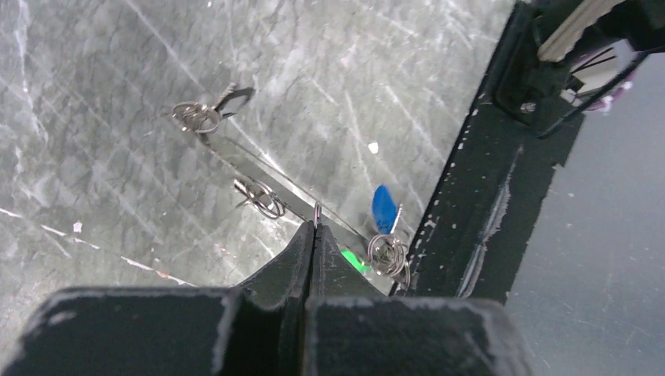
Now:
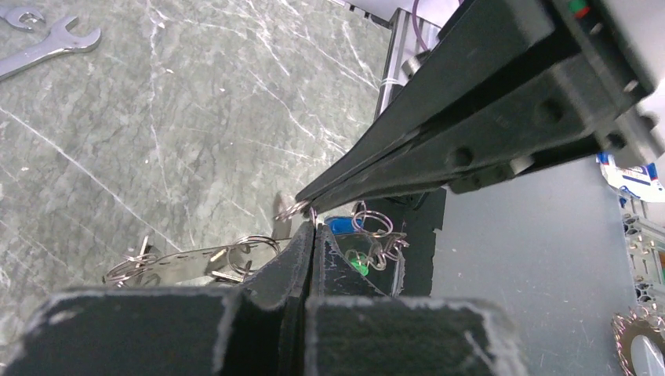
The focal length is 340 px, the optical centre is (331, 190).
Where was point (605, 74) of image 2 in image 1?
out of view
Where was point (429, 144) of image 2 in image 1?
moved
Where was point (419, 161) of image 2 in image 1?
moved
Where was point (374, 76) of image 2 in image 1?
out of view
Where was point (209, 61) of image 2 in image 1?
out of view
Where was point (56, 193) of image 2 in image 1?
[93, 29]
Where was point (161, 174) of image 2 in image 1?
[226, 26]
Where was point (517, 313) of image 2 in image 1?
[621, 283]
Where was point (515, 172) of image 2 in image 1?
moved
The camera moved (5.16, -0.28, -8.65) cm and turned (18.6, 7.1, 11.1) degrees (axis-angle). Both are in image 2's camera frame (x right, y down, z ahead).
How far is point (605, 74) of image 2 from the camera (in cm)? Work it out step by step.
In image 1: out of view, so can't triangulate
Depth ≈ 9.3 cm
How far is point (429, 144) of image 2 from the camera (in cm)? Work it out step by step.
In image 1: it moved, so can't triangulate
Depth ≈ 12.8 cm
